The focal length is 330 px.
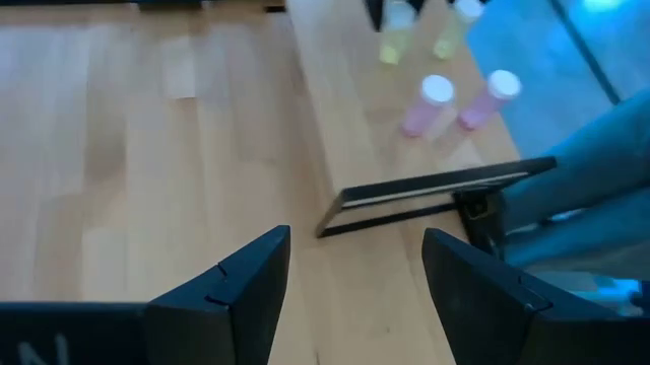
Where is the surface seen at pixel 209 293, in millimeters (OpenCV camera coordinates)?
(-22, 21, 62)

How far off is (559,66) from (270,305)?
229.8 cm

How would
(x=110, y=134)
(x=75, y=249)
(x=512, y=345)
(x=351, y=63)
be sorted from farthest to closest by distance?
(x=110, y=134), (x=75, y=249), (x=351, y=63), (x=512, y=345)

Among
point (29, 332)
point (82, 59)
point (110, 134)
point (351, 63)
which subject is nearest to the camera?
point (29, 332)

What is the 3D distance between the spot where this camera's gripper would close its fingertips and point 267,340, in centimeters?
4.2

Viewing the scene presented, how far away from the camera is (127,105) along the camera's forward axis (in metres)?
0.449

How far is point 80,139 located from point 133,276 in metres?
0.198

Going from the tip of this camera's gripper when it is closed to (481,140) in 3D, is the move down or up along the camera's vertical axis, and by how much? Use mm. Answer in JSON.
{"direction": "up", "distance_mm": 65}

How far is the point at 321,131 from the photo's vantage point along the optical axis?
308 millimetres

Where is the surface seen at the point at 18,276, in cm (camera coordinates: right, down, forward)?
(-33.8, 9.9, 35.5)

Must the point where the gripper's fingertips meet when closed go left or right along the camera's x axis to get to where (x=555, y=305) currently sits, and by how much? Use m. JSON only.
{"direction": "right", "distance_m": 0.031}

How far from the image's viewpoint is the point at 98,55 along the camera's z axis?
1.552 feet

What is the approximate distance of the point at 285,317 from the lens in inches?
14.91

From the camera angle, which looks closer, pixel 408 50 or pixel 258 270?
pixel 258 270

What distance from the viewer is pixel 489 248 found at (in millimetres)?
431

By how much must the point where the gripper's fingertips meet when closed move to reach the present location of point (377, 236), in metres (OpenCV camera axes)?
(0.054, 0.048, 0.322)

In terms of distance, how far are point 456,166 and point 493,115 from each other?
0.063 metres

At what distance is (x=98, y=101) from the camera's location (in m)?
0.445

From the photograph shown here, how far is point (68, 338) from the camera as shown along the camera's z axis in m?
0.035

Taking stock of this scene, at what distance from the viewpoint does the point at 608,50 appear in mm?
1931

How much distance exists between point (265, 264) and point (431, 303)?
38.5cm

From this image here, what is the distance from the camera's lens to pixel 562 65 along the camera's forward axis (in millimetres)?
1837

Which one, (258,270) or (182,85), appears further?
(182,85)

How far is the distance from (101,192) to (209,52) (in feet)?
0.839

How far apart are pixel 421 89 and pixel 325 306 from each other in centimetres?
26.6

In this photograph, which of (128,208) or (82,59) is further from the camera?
(82,59)

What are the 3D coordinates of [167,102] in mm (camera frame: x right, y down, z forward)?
(-226, -116, 459)
